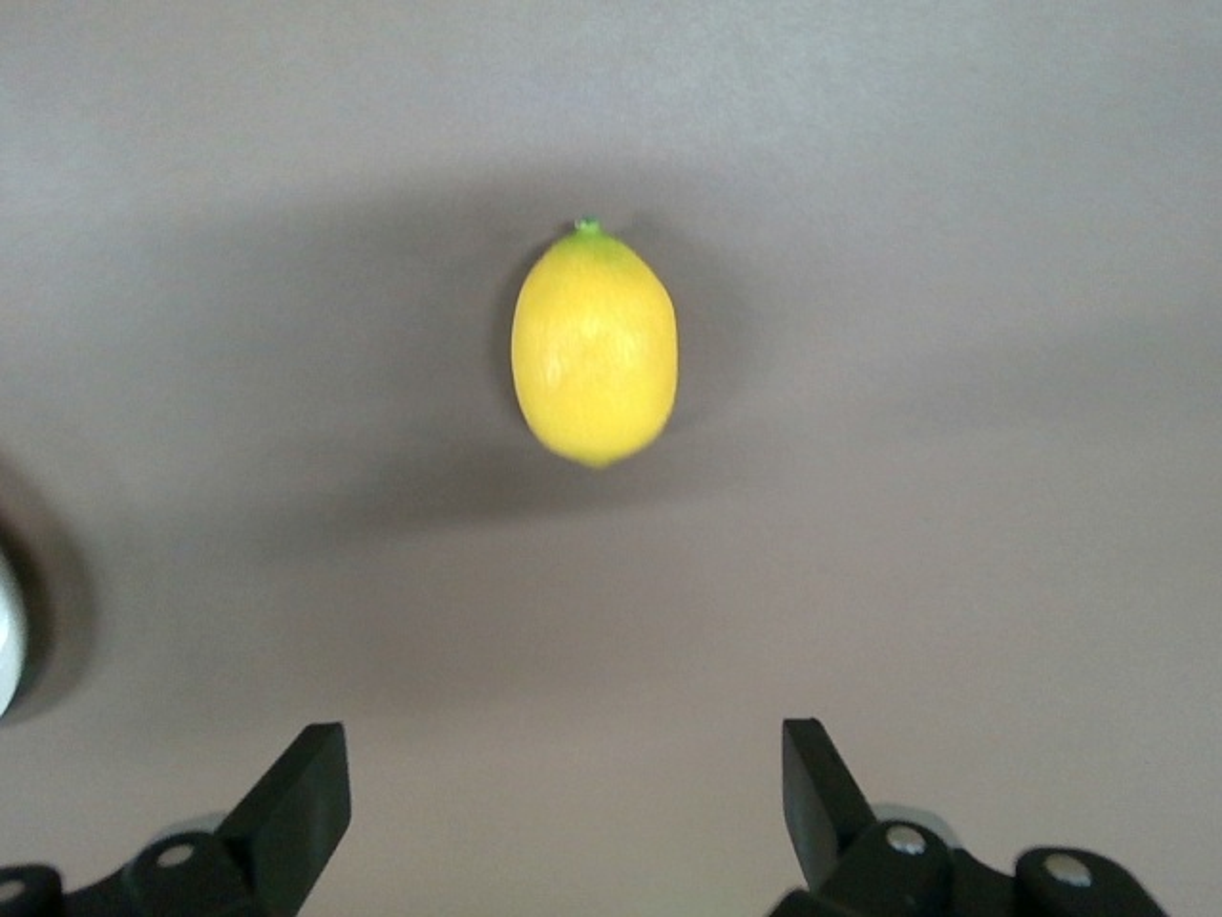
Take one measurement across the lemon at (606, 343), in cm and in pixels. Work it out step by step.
True size ≈ 6.0 cm
Edge pixels: (512, 343), (676, 343)
Size in the image = 676 - 512 = 164 px
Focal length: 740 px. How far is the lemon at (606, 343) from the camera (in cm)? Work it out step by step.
Distance from the camera = focal length · true size / size in the image = 740 · 6.0 / 164 = 27.1 cm
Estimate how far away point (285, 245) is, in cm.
29.9
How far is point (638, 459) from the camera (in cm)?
33.6
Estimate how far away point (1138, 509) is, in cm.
34.6
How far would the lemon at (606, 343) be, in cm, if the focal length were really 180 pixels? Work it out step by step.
Distance from the camera = focal length · true size / size in the image = 180 · 6.0 / 164 = 6.6 cm
